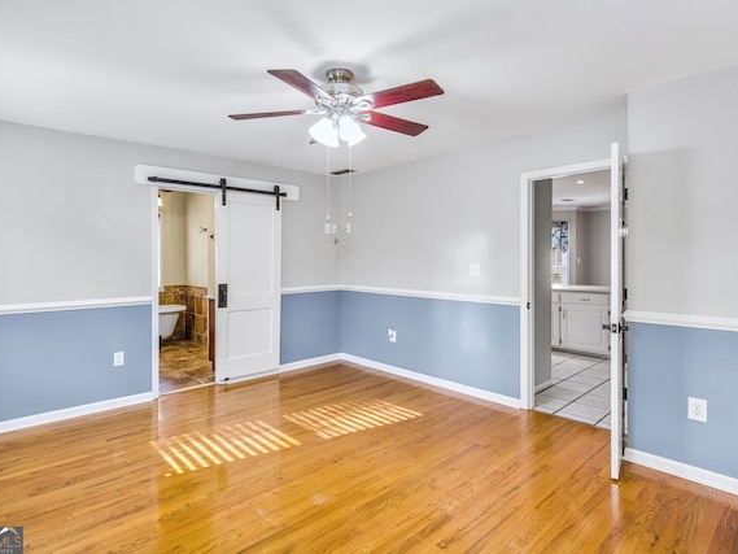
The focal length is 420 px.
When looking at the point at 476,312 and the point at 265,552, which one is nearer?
the point at 265,552

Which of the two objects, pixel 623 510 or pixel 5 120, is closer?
pixel 623 510

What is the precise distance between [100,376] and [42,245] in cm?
119

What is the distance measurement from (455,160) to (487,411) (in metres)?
2.37

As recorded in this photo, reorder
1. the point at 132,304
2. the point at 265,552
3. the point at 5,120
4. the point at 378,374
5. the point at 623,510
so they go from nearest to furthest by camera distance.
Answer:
1. the point at 265,552
2. the point at 623,510
3. the point at 5,120
4. the point at 132,304
5. the point at 378,374

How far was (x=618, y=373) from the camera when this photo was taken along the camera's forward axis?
2566 mm

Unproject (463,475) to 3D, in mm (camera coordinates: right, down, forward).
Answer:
(578, 1217, 2604)

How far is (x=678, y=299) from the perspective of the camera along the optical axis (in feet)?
8.65

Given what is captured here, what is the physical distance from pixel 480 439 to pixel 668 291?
1.58 m

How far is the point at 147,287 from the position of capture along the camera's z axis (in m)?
3.86

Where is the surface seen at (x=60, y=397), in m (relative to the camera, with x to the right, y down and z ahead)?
(-2.53, 0.99, 3.37)

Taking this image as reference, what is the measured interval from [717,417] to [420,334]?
8.27 ft

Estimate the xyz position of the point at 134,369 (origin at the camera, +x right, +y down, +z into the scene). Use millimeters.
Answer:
(-2140, 839, 3771)

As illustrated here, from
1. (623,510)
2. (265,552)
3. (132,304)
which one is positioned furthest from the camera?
(132,304)

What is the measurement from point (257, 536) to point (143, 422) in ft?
6.24

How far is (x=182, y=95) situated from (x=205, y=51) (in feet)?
2.24

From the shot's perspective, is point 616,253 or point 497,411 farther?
point 497,411

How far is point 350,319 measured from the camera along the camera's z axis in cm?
536

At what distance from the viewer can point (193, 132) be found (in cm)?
351

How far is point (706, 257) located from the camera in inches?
100.0

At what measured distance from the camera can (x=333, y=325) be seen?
17.7 feet

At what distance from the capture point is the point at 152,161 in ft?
12.6

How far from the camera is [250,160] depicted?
4.48 metres
